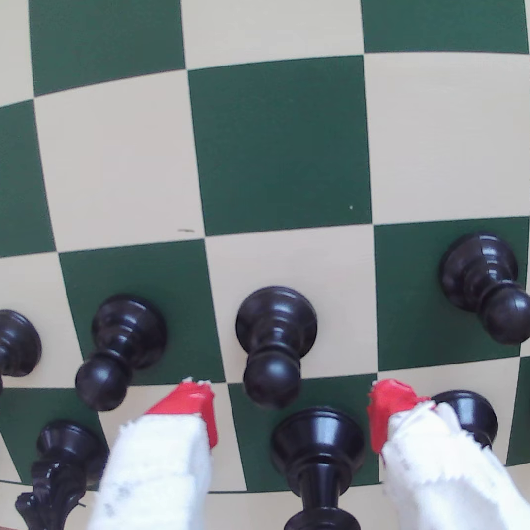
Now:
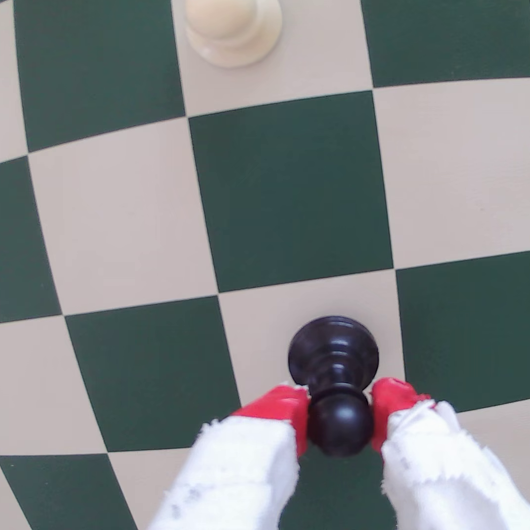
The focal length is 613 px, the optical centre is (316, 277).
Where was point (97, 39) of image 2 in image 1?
out of view
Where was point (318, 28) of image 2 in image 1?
out of view
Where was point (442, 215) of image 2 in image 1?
out of view
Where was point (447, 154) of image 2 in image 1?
out of view
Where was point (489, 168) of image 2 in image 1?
out of view
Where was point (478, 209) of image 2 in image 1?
out of view
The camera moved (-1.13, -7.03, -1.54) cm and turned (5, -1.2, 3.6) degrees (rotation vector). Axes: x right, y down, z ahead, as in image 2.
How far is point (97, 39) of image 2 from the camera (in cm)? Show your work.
In image 1: out of view, so can't triangulate
Estimated depth ≈ 11.0 cm
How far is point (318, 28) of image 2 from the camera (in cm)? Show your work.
In image 1: out of view, so can't triangulate
Estimated depth ≈ 11.1 cm
